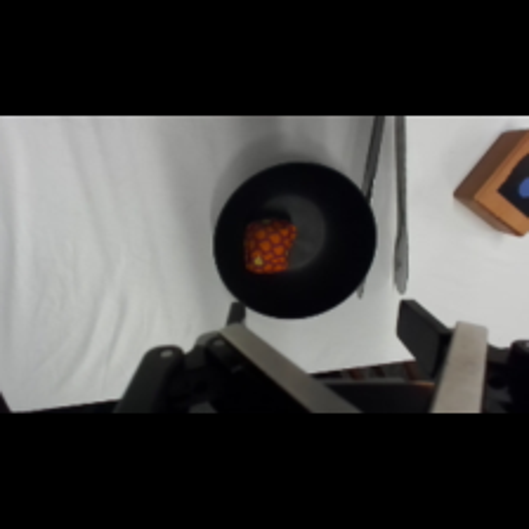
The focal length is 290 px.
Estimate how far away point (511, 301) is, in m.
0.413
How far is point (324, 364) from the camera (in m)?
0.433
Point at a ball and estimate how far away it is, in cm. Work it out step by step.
Location: (270, 246)
Edge pixels: (270, 220), (270, 272)
Apparent size = 272 - 220 = 52 px
Real size ≈ 6.2 cm
Depth = focal length × real size / apparent size = 290 × 6.2 / 52 = 34.6 cm
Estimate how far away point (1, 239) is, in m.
0.340
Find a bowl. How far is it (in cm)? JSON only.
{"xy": [336, 242], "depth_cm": 35.3}
